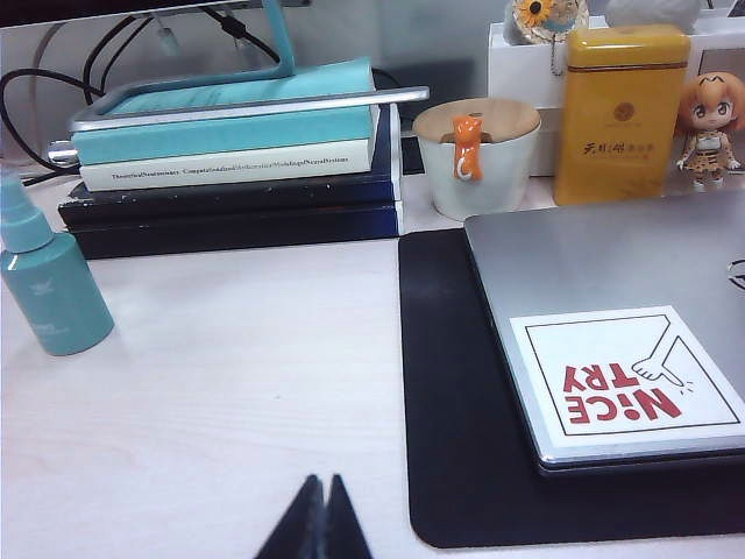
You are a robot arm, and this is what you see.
### how far away is the bottle at <50, 282> from the camera in this shot
Report lengths in meters. Tell me briefly.
Roughly 0.331 m.

### What lateral offset do the fingertips have to make up to be aligned with the bottle at <50, 282>? Report lengths in meters. Tell me briefly.
Should be 0.200 m to the left.

